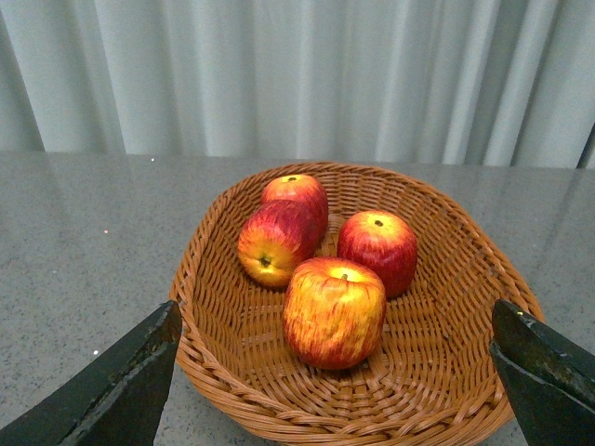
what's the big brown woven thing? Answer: it's a round wicker basket.
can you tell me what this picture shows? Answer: it shows a wicker basket with four red and yellow apple-like fruits in it, sitting on a grey speckled surface with dark gripper fingers at either side.
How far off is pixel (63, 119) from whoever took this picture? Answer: I'd say 0.649 m.
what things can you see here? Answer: there's a wicker basket, four red and yellow fruits that look like apples, a grey speckled surface, a pale ridged backdrop and two dark gripper fingers.
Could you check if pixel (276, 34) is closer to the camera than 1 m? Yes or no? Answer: Yes
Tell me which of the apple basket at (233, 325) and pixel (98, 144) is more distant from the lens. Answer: Pixel (98, 144) is deeper.
